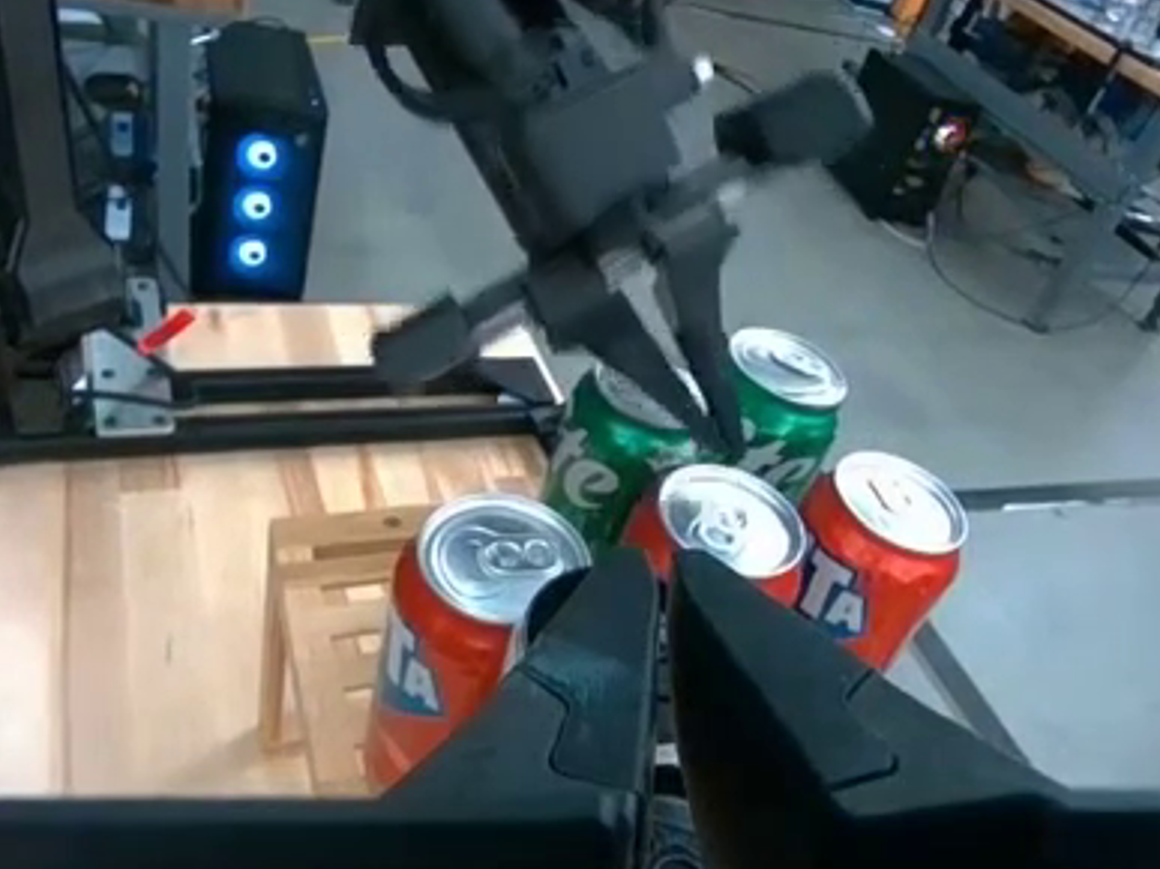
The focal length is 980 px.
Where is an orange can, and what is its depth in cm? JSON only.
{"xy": [882, 510], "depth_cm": 36.8}
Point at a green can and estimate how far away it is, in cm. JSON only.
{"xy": [789, 382], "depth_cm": 41.6}
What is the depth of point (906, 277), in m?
3.19
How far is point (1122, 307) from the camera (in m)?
3.37
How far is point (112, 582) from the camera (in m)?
0.60
